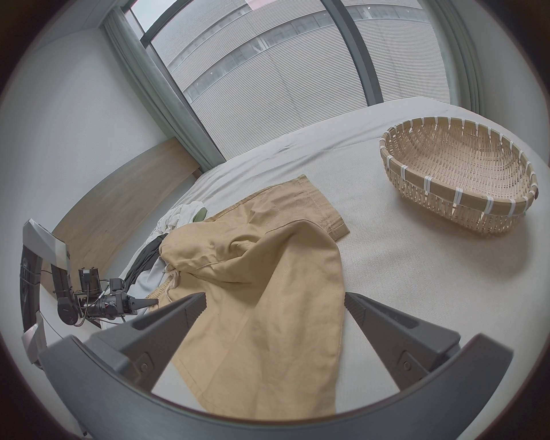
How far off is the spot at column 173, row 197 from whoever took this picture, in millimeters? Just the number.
1076
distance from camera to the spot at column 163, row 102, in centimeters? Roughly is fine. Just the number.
84
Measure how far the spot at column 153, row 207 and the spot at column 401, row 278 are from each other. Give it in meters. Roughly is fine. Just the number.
1.25
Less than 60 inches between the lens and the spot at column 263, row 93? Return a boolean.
true
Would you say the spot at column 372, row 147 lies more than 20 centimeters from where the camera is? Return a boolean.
true
